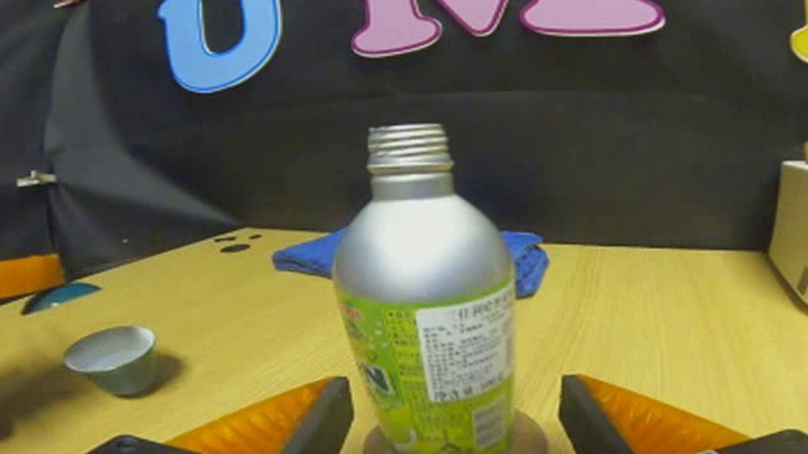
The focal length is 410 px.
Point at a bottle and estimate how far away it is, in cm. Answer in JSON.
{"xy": [426, 266], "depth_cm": 13.5}
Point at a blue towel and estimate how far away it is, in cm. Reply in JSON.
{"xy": [310, 256], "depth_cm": 50.8}
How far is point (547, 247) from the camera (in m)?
0.559
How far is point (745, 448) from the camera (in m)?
0.069
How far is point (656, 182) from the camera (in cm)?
46.1
